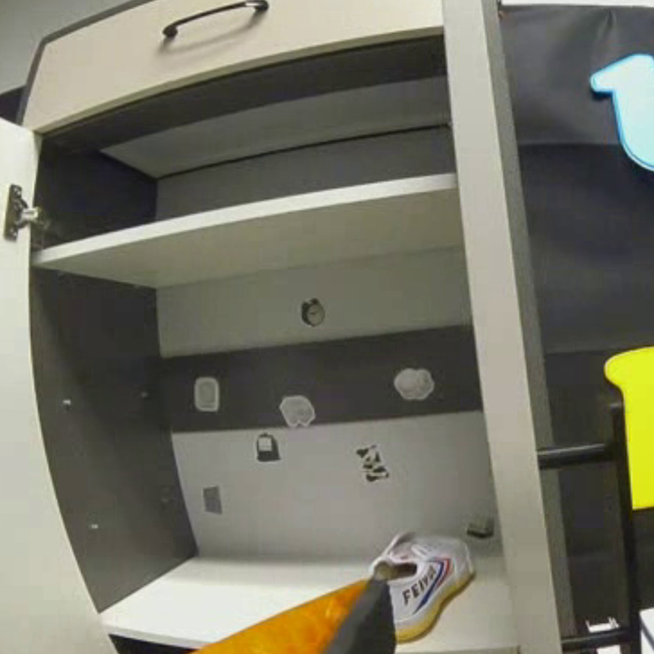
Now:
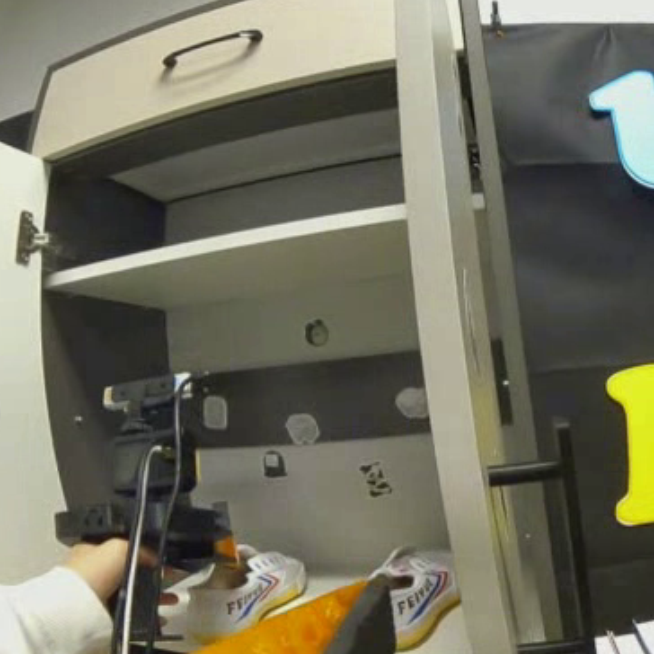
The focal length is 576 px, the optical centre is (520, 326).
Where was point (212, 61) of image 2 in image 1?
[215, 31]
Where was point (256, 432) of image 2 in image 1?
[248, 414]
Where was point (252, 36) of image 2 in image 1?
[258, 6]
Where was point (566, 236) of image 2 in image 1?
[565, 217]
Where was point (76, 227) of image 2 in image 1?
[65, 202]
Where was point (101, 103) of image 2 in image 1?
[96, 74]
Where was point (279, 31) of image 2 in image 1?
[285, 1]
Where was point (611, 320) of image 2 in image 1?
[610, 303]
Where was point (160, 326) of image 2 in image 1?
[151, 305]
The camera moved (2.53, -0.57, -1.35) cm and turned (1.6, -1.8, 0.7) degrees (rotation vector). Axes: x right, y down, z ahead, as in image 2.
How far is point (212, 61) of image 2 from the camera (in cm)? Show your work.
Same point in image 1: (215, 31)
Lens distortion: too large to triangulate
Depth ≈ 47.4 cm
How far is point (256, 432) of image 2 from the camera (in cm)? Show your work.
Same point in image 1: (248, 414)
Lens distortion: too large to triangulate
Depth ≈ 73.3 cm
